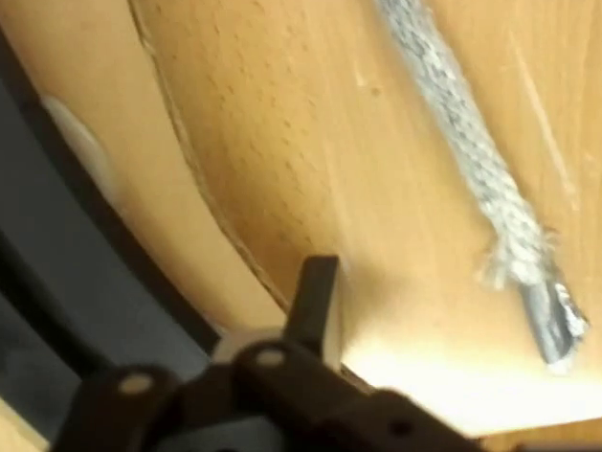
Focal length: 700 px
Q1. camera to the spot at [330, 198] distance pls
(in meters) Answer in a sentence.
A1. The depth of the spot at [330, 198] is 0.301 m.

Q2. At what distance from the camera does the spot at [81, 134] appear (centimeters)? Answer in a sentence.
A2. In camera coordinates, the spot at [81, 134] has a depth of 24.0 cm.

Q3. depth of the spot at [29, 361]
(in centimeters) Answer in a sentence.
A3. The camera sees the spot at [29, 361] at a depth of 24.1 cm.

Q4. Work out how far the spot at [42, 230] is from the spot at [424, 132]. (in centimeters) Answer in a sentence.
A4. The vector from the spot at [42, 230] to the spot at [424, 132] has a length of 14.8 cm.

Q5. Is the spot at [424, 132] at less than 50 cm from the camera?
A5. yes

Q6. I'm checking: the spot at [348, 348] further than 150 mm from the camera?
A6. yes

